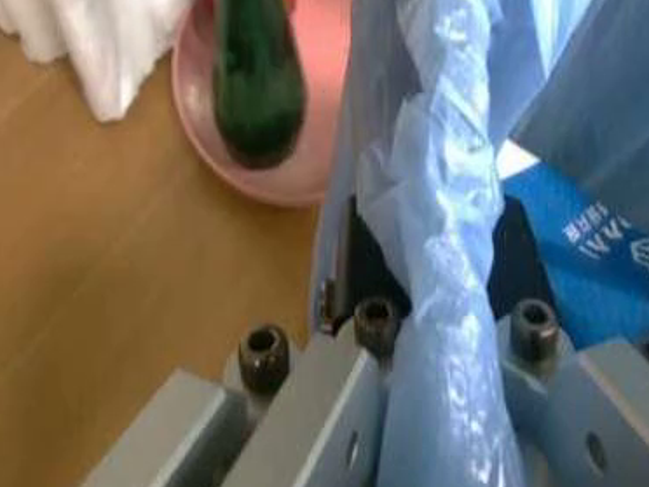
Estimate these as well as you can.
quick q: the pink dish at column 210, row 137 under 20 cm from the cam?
No
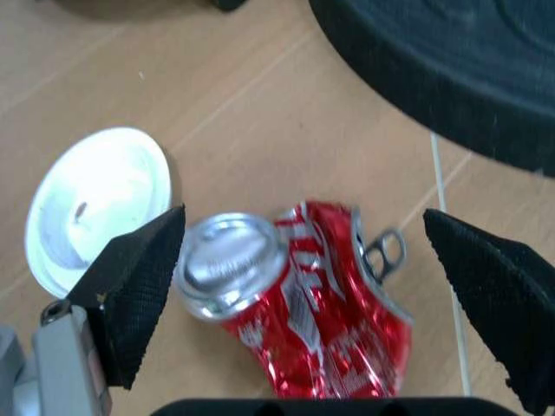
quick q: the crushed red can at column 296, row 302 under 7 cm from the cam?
No
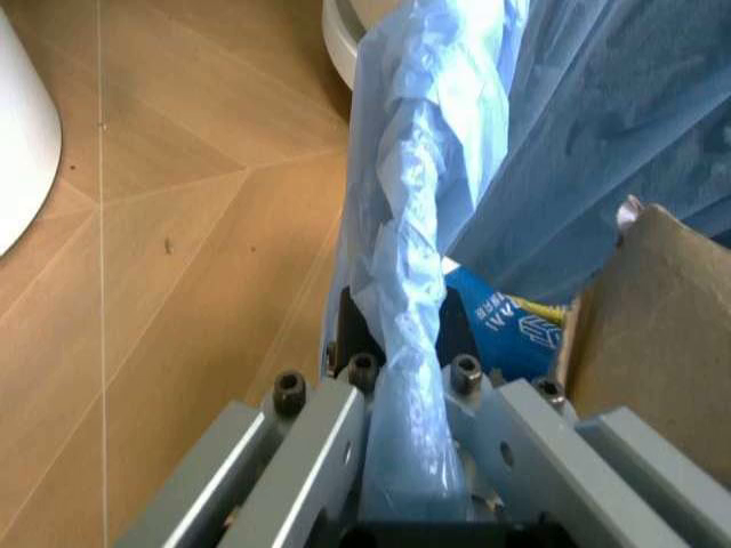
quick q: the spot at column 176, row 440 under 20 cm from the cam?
No
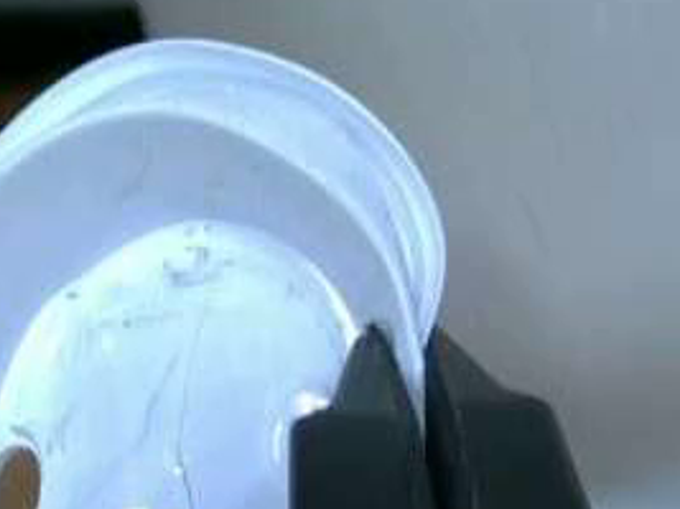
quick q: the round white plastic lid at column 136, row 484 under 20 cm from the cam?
Yes
